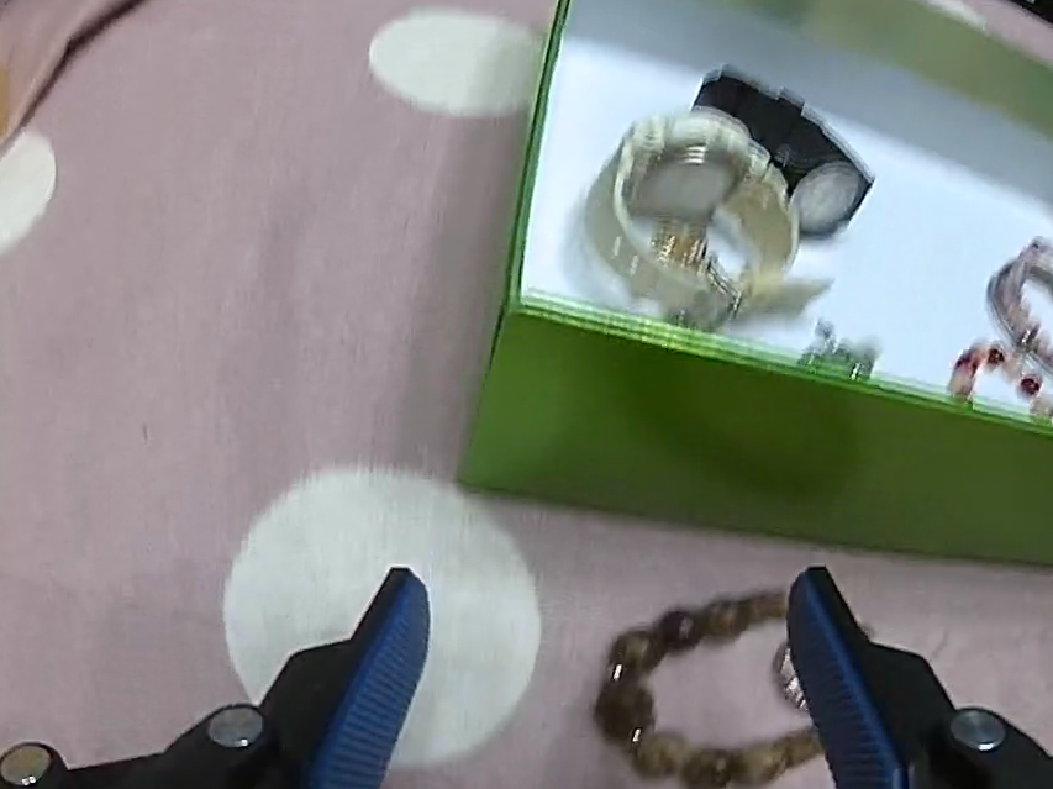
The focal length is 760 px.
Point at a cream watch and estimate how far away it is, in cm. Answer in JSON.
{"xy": [679, 174], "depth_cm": 21.9}
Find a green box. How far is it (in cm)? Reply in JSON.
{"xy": [604, 409], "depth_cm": 13.9}
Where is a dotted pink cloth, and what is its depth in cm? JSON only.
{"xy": [54, 453], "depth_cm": 15.0}
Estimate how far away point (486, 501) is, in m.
0.179
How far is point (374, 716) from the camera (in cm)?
8.9
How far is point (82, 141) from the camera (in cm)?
19.9
